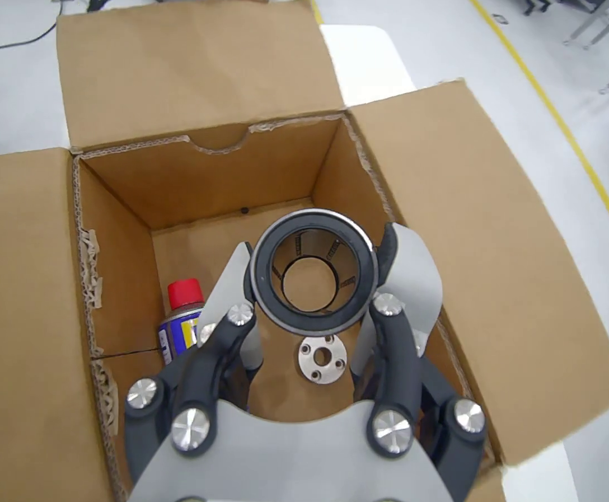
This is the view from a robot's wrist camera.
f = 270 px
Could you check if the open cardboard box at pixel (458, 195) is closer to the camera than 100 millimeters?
No
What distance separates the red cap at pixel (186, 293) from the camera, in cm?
About 27.1 centimeters
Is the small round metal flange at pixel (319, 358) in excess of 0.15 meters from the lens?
Yes
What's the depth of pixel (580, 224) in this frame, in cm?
About 135.0 centimeters
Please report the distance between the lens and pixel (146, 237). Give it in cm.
About 30.9 centimeters
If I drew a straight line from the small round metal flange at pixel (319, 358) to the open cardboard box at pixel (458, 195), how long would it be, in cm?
About 21.7 centimeters
